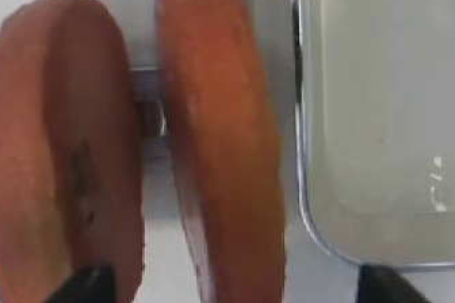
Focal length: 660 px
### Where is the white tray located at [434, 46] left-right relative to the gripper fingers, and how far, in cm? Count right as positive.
6.8

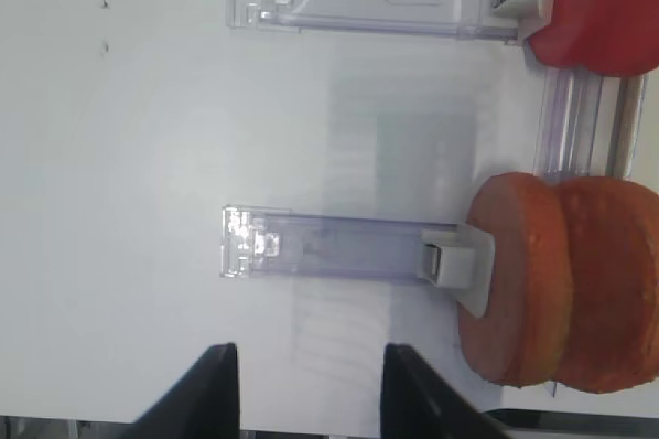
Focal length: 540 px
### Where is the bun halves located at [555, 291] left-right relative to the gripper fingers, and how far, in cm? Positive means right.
8.9

